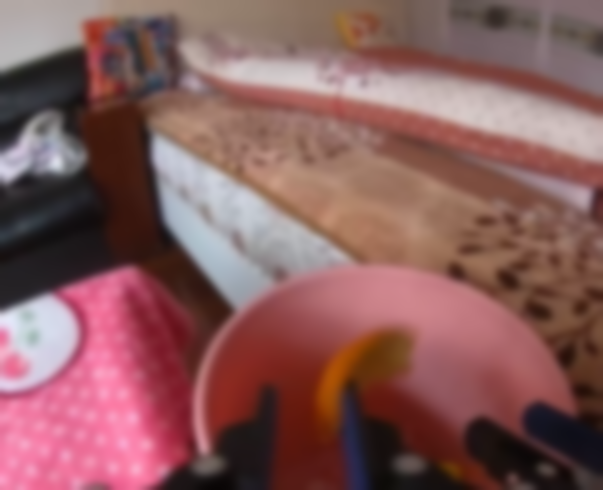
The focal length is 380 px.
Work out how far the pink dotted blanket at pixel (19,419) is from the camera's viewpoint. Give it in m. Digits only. 0.188
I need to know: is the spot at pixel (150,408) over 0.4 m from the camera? No
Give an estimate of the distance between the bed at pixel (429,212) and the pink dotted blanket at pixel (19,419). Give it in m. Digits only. 0.435
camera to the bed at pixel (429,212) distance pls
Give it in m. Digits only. 0.407
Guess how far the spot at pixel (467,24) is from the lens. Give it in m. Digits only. 2.267
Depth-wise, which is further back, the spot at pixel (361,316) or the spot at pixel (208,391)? spot at pixel (361,316)
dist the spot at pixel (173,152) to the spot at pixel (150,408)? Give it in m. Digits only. 0.839
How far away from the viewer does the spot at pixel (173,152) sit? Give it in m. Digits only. 0.927
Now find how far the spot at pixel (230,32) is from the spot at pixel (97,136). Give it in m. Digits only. 0.949
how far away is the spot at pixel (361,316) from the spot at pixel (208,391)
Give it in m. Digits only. 0.144
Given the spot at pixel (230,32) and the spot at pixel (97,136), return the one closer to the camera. spot at pixel (97,136)
